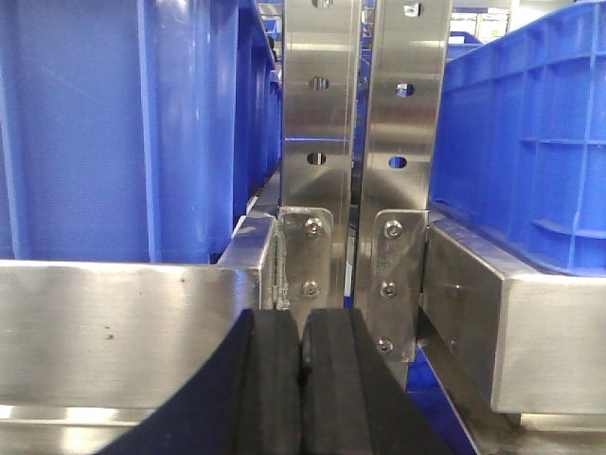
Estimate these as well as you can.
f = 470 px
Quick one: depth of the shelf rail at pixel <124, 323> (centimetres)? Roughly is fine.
22
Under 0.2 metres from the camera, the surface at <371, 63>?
no
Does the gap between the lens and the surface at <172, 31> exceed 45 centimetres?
no
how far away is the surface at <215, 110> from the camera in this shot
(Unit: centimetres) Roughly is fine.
25
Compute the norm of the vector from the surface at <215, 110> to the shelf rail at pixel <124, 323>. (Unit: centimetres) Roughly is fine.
12
